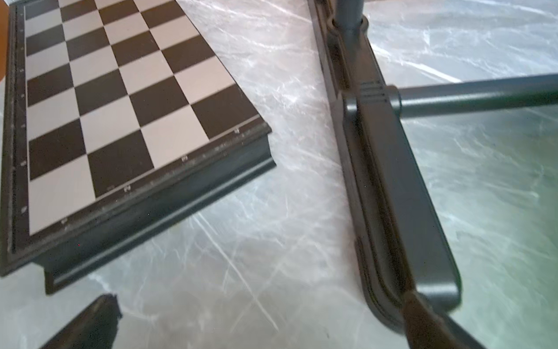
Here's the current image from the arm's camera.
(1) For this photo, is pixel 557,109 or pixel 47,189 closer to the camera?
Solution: pixel 47,189
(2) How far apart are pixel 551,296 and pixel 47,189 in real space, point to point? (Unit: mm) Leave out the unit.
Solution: 274
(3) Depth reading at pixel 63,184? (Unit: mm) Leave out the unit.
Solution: 171
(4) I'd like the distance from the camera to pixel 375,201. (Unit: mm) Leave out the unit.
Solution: 161
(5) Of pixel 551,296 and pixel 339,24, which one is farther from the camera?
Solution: pixel 339,24
